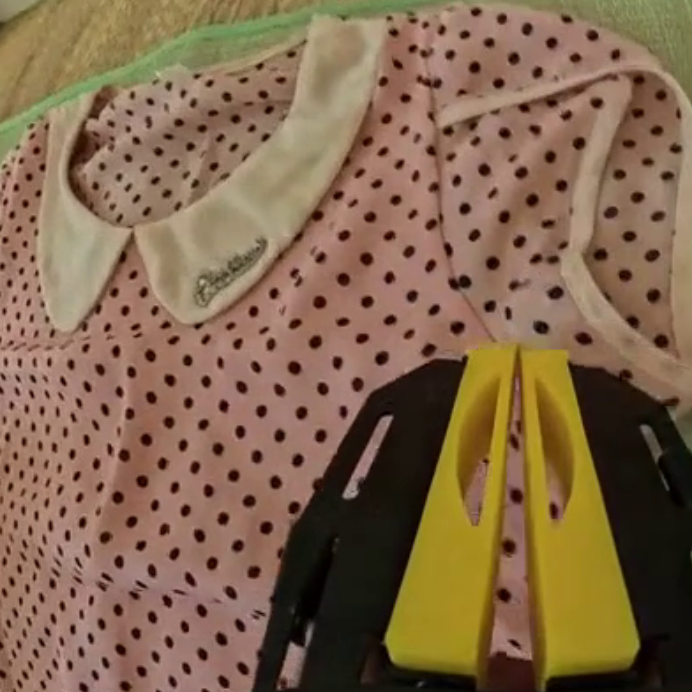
Q1. Order the point at (191, 616) and the point at (103, 189) by distance to the camera: which is closest? Use a full sentence.
A1. In this photo, of the point at (191, 616) and the point at (103, 189), the one closer to the camera is the point at (191, 616).

Q2. Order the point at (678, 2) and the point at (684, 553) by distance to the camera: which is closest? Use a full sentence.
A2. In this photo, of the point at (678, 2) and the point at (684, 553), the one closer to the camera is the point at (684, 553).

Q3. Order the point at (581, 272) and the point at (226, 316) by distance to the camera: which is closest? Use a full sentence.
A3. In this photo, of the point at (581, 272) and the point at (226, 316), the one closer to the camera is the point at (581, 272).

Q4. Roughly how far is the point at (191, 616) from the point at (581, 272) in the actual scene? Use a full sentence.
A4. The direct distance between the point at (191, 616) and the point at (581, 272) works out to 21.4 cm.

Q5. Depth to the point at (518, 210), please. Use a full sentence.
A5. Looking through the camera, the point at (518, 210) is about 18.6 cm away.

